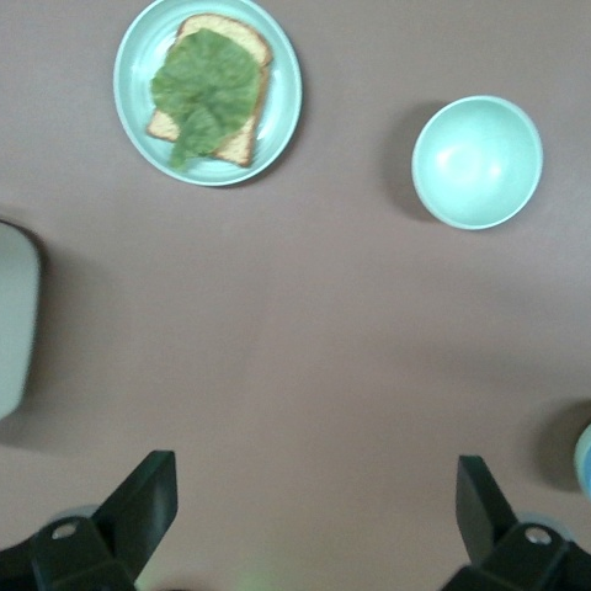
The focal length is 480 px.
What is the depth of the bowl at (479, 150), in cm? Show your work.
Actual span ≈ 13.5 cm
Opposite edges: (477, 96), (477, 228)
Apparent span = 228 - 96 = 132 px
Distance from the camera = focal length · actual span / apparent span = 480 · 13.5 / 132 = 49.1 cm
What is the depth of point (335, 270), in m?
0.575
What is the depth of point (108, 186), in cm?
55.2
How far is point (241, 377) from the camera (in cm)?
60.4
